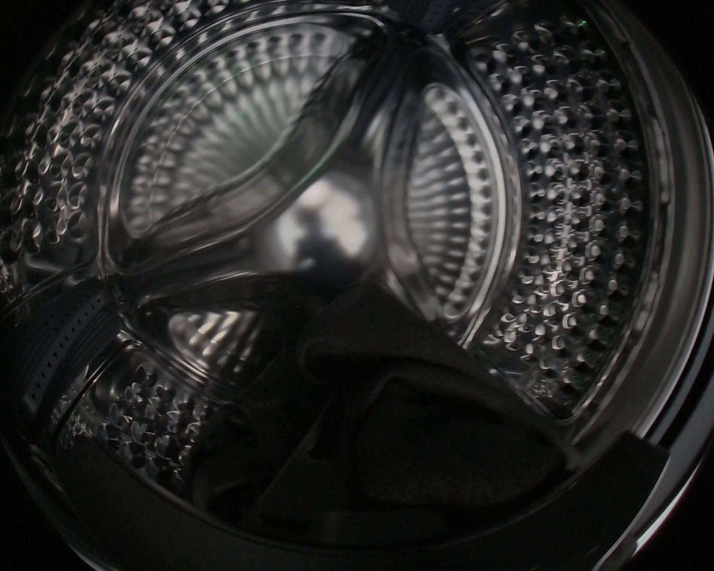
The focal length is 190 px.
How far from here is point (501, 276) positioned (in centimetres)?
23.3

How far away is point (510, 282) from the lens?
222 mm

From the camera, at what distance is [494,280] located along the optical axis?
24.0cm

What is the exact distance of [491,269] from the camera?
237mm

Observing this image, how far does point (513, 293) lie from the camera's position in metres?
0.216

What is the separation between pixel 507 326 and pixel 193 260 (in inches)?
14.16

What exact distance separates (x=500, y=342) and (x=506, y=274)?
0.094 m

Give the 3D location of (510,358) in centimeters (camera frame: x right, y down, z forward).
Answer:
(19.7, 9.5, 19.7)

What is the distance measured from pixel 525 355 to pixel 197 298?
0.364m

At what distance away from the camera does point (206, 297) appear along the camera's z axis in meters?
0.151

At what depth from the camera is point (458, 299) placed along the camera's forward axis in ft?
0.788

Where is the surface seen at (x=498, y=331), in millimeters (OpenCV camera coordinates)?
(194, 64, 225)

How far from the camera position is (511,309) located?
21.4cm

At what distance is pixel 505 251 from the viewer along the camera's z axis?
0.732ft

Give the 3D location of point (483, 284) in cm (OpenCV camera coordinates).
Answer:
(18.1, 0.0, 24.5)
